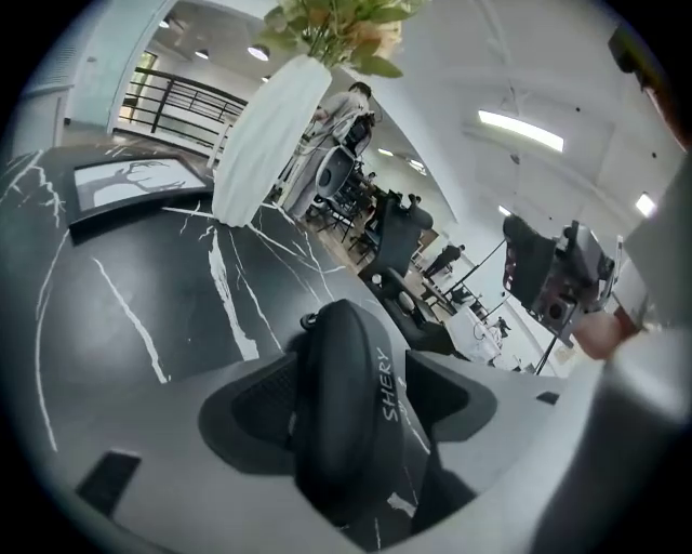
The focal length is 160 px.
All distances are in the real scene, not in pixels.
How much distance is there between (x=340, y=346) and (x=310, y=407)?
39 millimetres

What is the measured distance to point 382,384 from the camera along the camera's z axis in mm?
83

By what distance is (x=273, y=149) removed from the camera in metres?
0.133

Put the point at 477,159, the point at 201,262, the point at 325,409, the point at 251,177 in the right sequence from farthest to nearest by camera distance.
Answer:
the point at 477,159, the point at 251,177, the point at 201,262, the point at 325,409

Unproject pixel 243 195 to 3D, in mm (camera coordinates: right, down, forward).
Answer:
(-119, -90, 156)

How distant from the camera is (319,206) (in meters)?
2.468

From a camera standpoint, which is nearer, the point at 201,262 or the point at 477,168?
the point at 201,262

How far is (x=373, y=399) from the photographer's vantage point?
0.243ft

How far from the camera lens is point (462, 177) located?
10.616 ft

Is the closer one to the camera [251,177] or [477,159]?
[251,177]

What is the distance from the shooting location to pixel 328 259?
11.11 inches

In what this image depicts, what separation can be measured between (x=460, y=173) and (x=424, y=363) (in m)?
4.777

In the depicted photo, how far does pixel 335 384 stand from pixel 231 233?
0.199m

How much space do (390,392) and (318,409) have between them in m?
0.042

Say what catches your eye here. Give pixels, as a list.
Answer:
- black glasses case (344, 352)

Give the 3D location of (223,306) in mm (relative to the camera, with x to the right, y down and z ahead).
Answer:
(-103, 27, 113)

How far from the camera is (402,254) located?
3.831 ft

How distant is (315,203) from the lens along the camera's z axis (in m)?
2.422
